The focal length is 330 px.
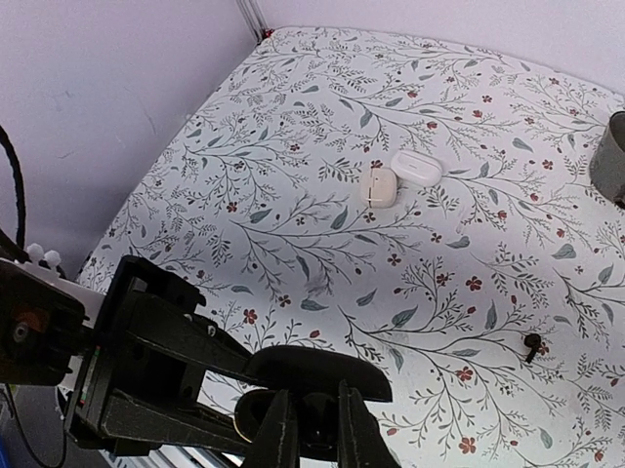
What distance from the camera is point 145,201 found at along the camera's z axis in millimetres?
527

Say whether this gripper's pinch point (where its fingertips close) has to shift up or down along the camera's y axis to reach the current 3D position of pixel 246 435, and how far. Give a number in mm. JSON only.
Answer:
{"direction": "down", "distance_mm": 20}

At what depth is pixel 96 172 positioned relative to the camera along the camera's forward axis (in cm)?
53.9

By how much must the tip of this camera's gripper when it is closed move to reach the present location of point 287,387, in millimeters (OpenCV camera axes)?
(-10, 2, 14)

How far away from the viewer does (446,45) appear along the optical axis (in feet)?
1.680

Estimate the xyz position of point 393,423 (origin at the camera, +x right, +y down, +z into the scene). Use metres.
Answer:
(0.078, 0.188, 0.284)

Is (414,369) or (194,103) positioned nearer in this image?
(414,369)

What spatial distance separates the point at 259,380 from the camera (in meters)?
0.111

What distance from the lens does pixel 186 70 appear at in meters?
0.624

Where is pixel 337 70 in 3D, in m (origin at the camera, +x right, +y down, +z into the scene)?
(0.043, -0.289, 0.548)

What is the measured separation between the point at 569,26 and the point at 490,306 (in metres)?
0.466

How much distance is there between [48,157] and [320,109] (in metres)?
0.483

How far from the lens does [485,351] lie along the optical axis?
0.290 m

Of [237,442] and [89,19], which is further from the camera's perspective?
[89,19]

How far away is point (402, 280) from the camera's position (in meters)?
0.350

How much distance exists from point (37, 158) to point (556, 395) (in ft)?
2.610

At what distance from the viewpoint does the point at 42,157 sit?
43.3cm

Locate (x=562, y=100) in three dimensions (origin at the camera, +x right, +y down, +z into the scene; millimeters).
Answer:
(390, -207, 394)

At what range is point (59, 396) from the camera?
39.4 cm

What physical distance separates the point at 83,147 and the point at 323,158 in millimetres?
442

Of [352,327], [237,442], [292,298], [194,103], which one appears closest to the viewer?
[237,442]

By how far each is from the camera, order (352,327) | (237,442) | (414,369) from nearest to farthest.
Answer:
(237,442) < (414,369) < (352,327)

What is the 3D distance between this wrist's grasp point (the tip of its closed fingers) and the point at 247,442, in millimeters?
39

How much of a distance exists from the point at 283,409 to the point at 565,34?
628mm

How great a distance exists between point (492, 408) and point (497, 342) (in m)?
0.067

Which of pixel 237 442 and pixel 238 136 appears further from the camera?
pixel 238 136

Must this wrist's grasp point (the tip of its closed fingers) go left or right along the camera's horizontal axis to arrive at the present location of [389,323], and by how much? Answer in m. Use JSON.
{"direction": "right", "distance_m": 0.077}
